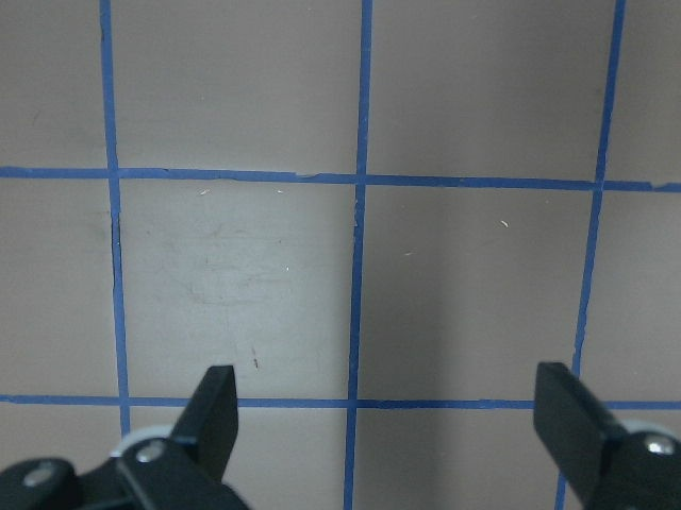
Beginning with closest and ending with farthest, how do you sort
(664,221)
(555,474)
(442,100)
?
(442,100), (664,221), (555,474)

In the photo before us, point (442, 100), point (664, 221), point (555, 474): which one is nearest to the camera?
point (442, 100)

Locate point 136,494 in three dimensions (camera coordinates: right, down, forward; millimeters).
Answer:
(-37, 42, 87)

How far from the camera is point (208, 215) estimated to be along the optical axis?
48.6cm

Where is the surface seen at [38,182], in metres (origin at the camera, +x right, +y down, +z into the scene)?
(-0.296, -0.068, 0.474)

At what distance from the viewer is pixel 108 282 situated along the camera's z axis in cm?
49.4

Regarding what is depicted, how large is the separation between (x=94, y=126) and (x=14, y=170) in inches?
3.47

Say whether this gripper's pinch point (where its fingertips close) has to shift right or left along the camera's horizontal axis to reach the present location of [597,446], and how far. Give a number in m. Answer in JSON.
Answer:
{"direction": "right", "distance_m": 0.043}

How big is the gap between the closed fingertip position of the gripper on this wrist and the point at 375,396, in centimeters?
38.6

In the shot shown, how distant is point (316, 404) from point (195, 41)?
1.237 feet

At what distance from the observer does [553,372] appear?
0.134 metres

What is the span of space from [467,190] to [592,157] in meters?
0.127

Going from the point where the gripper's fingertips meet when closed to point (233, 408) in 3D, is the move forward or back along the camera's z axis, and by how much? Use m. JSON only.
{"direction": "back", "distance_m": 0.019}

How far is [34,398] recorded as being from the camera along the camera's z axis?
0.513m

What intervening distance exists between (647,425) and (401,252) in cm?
33.9

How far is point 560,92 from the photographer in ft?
1.571

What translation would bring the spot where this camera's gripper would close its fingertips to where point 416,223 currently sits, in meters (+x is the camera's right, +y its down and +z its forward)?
(0.056, -0.068, 0.337)

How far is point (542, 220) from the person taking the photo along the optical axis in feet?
1.642

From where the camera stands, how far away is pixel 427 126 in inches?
18.88

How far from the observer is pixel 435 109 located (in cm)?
47.7

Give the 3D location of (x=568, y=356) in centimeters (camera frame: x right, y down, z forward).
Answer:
(23.3, 11.0, 52.8)

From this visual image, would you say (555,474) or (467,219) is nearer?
(467,219)

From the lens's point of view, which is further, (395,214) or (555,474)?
(555,474)

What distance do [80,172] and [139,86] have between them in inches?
3.95

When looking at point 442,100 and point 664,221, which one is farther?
point 664,221

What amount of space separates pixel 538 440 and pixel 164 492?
54.4cm

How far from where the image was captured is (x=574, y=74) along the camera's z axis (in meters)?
0.476
